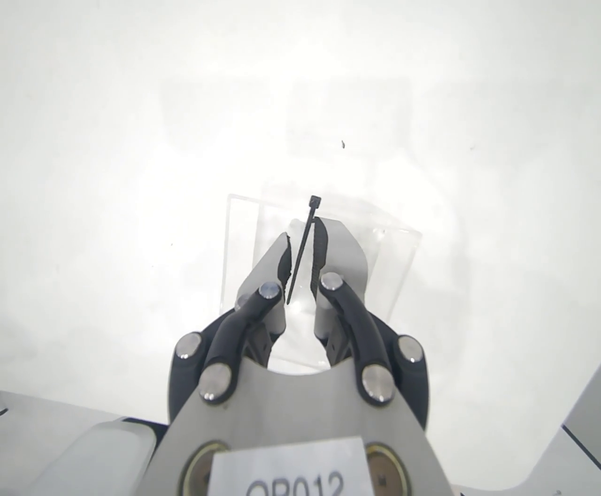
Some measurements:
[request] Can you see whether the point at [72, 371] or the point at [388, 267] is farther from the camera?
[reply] the point at [72, 371]
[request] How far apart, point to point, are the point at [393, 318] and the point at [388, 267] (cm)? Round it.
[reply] 4 centimetres
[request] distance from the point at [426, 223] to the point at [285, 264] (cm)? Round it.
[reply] 9 centimetres
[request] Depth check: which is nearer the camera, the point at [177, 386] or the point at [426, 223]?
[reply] the point at [177, 386]
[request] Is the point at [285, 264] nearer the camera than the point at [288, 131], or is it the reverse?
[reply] the point at [285, 264]
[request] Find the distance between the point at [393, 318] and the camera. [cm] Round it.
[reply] 16 centimetres
